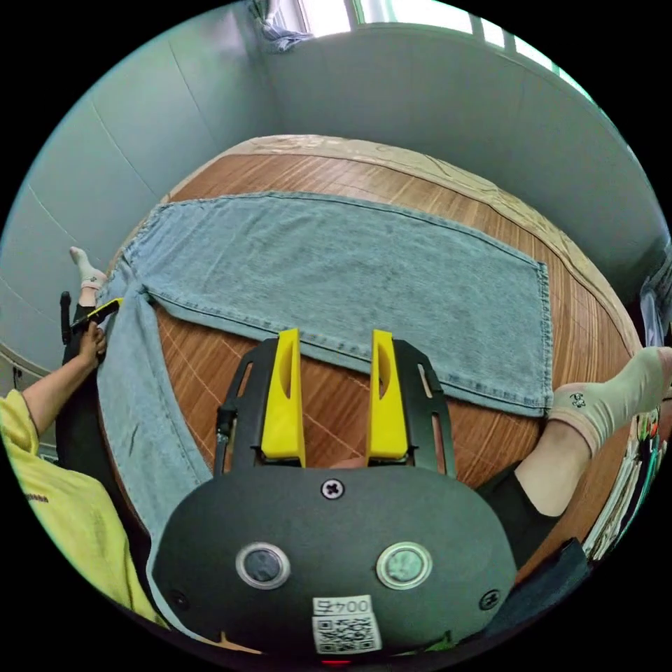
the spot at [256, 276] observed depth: 0.248 meters
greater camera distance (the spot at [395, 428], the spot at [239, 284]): The spot at [239, 284]
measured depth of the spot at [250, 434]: 0.063 meters
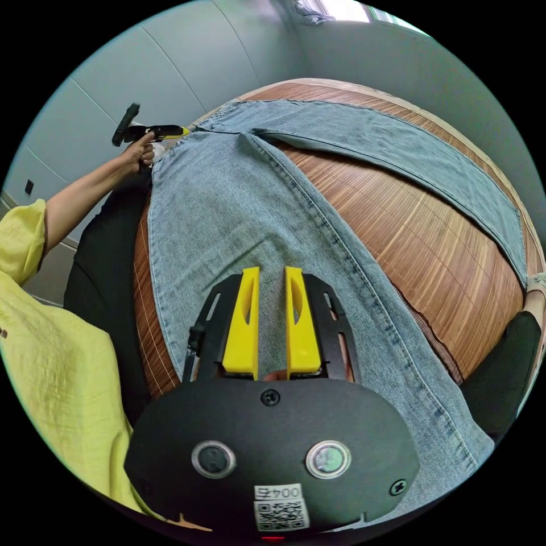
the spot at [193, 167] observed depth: 0.268 meters
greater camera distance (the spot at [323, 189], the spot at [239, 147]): The spot at [239, 147]
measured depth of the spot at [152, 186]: 0.330 meters
